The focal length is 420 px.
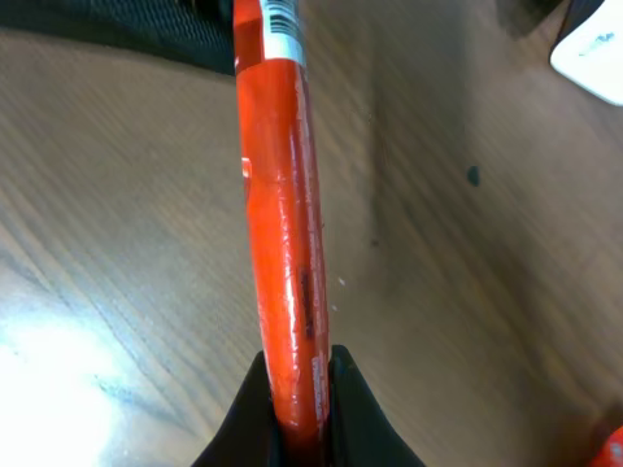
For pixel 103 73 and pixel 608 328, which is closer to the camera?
pixel 103 73

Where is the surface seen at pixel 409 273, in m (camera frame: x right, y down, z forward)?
(0.067, 0.027, 0.293)

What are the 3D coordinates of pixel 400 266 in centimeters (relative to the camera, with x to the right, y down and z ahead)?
(6.1, 2.3, 29.2)

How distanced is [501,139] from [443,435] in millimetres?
219

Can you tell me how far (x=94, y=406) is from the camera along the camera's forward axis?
234 mm

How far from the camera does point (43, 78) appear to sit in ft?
0.82

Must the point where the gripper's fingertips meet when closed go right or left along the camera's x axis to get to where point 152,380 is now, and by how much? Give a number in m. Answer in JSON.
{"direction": "left", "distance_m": 0.090}

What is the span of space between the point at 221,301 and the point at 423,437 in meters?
0.16

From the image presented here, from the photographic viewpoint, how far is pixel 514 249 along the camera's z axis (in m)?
0.32

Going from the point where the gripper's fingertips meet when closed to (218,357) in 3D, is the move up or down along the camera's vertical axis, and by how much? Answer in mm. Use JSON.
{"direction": "down", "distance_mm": 41}

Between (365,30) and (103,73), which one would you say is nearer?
(103,73)

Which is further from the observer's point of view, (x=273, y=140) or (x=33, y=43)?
(x=33, y=43)

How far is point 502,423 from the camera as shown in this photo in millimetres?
295

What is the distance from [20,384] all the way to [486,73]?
38.1cm

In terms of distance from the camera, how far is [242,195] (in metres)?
0.27

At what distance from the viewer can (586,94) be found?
1.166ft

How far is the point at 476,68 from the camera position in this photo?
33.2 centimetres

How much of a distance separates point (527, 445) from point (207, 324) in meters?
0.24

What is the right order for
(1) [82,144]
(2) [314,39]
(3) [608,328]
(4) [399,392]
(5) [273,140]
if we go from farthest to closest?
(3) [608,328] → (2) [314,39] → (4) [399,392] → (1) [82,144] → (5) [273,140]

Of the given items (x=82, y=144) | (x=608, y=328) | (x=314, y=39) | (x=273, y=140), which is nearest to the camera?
(x=273, y=140)

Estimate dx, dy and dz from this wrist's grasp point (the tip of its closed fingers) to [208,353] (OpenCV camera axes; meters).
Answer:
(-0.059, 0.039, 0.159)

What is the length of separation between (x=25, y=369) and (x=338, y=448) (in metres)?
0.24

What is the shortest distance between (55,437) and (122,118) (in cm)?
19.1

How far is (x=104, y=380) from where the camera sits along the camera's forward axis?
0.24 meters

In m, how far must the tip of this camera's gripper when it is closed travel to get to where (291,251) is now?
0.04

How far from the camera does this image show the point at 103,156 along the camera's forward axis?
9.99 inches

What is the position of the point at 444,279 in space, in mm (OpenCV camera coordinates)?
(93, 32, 299)
